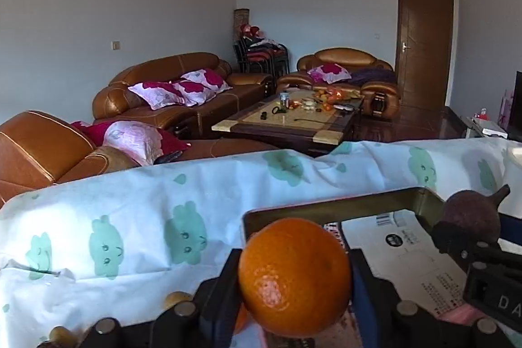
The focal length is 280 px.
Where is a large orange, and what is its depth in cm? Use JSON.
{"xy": [295, 280], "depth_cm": 8.9}
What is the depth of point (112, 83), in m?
2.071
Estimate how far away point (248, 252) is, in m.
0.097
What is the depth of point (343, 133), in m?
1.525
